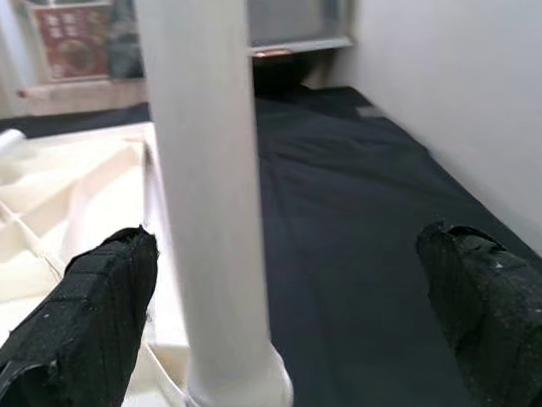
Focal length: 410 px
Q: Find the depth of pixel <469, 187>. Measure in centimeters. No need to be exact.
A: Looks like 46 cm.
Q: I'd like to know which is nearer the camera: pixel <316, 14> or pixel <340, 186>.
A: Pixel <340, 186> is nearer the lens.
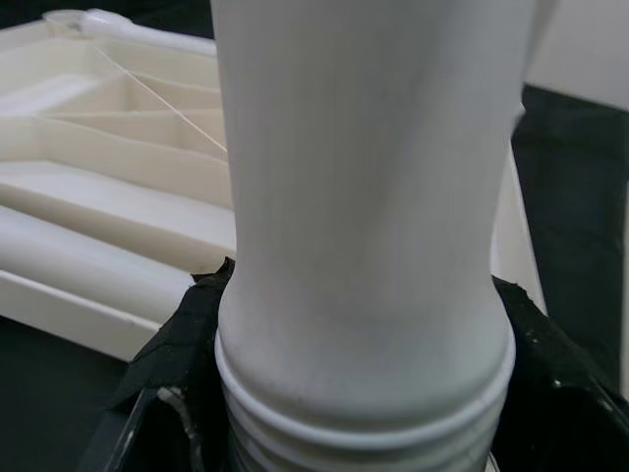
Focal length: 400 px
Q: Find the depth of pixel <225, 363>. Measure in centimeters. No need to be exact.
A: Looks like 6 cm.
Q: I'd like to know which is nearer the camera: pixel <34, 340> or pixel <491, 324>.
A: Pixel <491, 324> is nearer the lens.
